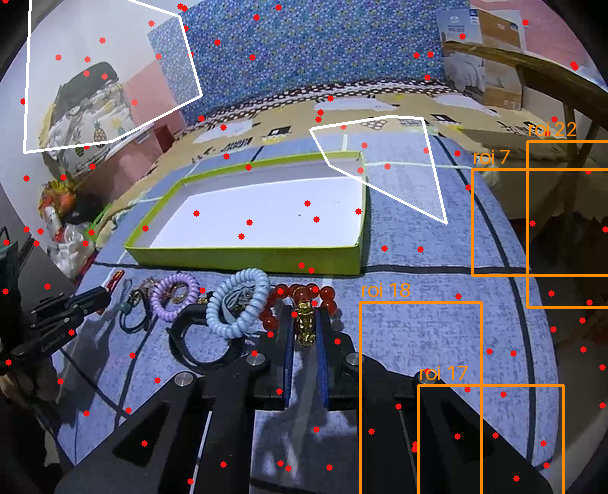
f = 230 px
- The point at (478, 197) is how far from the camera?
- 200 mm.
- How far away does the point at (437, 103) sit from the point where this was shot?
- 684 mm.
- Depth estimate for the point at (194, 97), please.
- 1133 mm.
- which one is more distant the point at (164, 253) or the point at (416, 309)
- The point at (164, 253).
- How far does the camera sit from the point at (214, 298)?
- 161 mm.
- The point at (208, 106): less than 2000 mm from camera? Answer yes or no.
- Yes.
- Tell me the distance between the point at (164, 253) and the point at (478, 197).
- 343 mm.
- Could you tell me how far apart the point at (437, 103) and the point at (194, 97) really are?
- 1376 mm.
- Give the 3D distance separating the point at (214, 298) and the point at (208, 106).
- 1520 mm.
